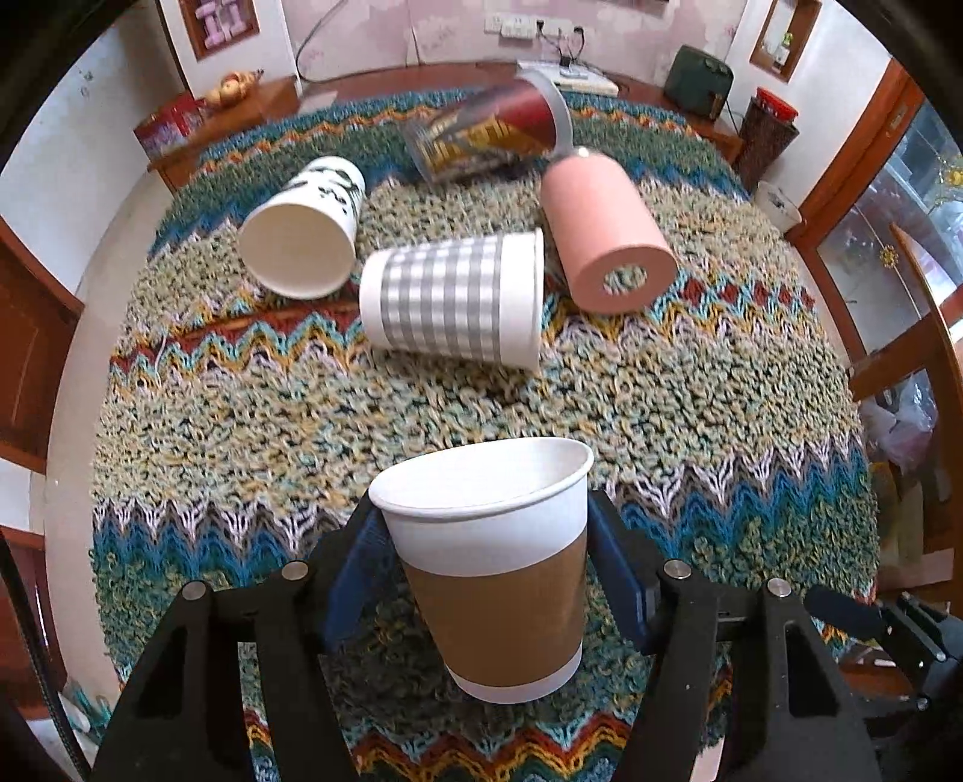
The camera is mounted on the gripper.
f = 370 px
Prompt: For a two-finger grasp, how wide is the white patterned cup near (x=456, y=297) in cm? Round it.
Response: 6 centimetres

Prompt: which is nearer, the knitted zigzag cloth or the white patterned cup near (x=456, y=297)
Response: the white patterned cup

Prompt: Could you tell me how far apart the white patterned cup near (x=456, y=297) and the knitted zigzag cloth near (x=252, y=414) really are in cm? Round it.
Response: 14 centimetres

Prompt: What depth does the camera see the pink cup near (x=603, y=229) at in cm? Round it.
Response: 17 centimetres

